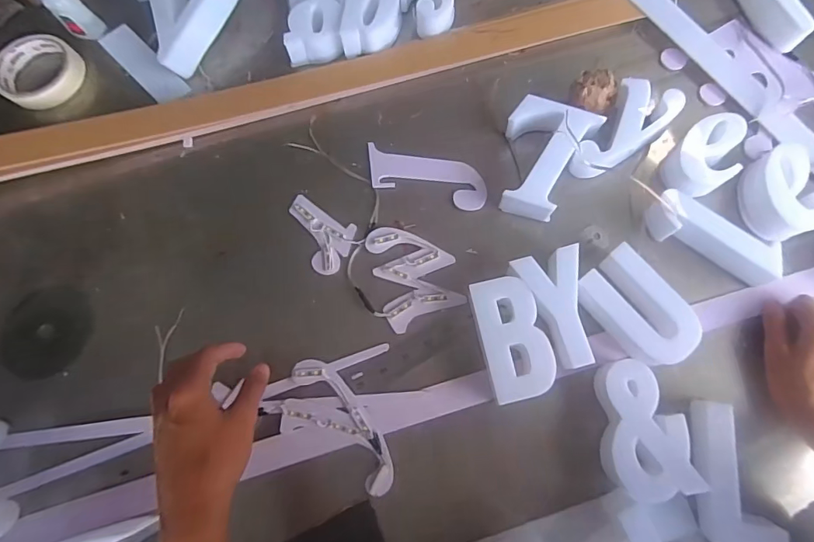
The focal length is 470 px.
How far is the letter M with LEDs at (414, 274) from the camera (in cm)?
48.7
